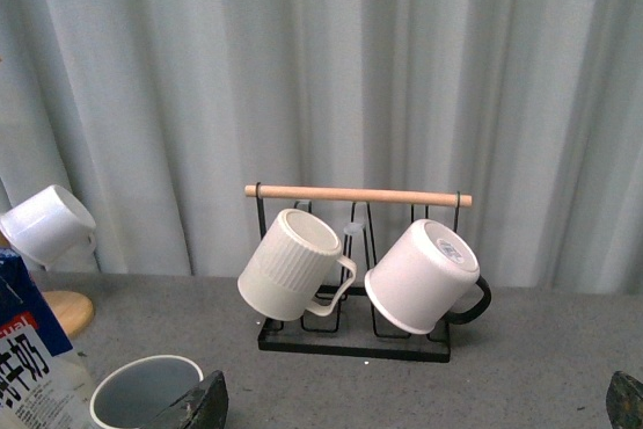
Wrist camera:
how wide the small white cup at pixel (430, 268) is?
11.4 centimetres
